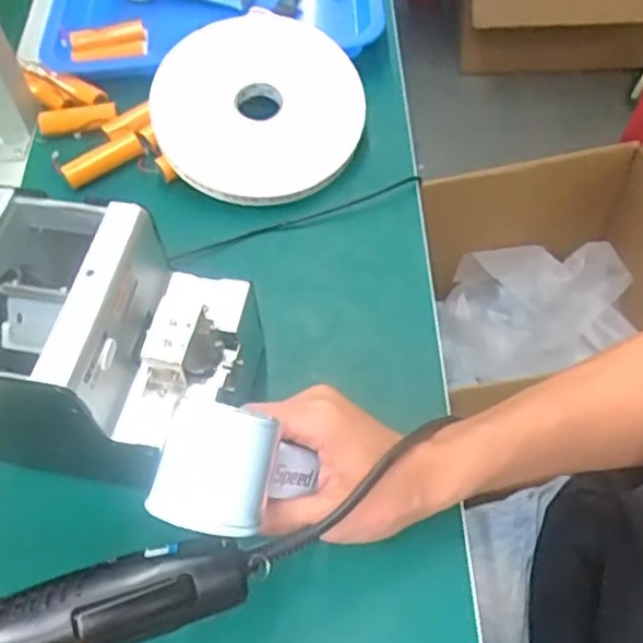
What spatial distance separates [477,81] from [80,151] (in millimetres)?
1371

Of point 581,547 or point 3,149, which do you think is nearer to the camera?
point 581,547

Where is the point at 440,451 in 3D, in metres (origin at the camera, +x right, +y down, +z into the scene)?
(0.070, 0.076, 0.427)

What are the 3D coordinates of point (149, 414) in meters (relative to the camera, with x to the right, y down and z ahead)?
(-0.101, 0.054, 0.426)

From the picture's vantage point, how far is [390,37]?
69.5 cm

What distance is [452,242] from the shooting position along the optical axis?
127.7 centimetres

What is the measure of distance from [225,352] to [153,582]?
15.9cm

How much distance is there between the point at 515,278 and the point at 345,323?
0.775 meters

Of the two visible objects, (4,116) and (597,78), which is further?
(597,78)

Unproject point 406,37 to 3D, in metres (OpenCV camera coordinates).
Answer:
(0.203, -0.678, 1.742)

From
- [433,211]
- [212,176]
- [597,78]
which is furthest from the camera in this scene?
[597,78]

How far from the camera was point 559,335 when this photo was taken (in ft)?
4.082

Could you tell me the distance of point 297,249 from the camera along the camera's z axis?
0.581 meters

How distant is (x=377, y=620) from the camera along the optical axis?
431mm

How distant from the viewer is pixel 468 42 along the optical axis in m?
1.694

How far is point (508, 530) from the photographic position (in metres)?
0.625

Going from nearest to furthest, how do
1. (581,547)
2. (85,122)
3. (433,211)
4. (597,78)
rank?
(581,547) < (85,122) < (433,211) < (597,78)

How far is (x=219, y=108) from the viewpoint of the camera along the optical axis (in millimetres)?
622

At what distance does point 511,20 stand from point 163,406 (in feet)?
4.729

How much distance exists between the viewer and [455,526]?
17.73 inches

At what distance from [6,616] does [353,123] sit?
1.512ft

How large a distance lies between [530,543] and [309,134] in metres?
0.393
